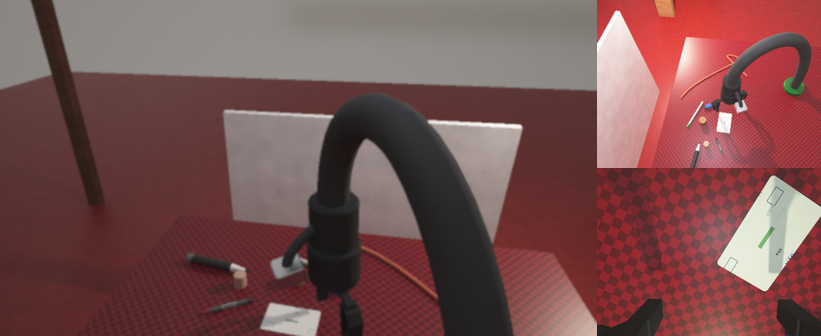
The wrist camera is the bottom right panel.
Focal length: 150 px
Operator: To aim at the card at (770,233), where should the TCP go, across and up or down?
Robot: 1.7 inches right and 2.3 inches up.
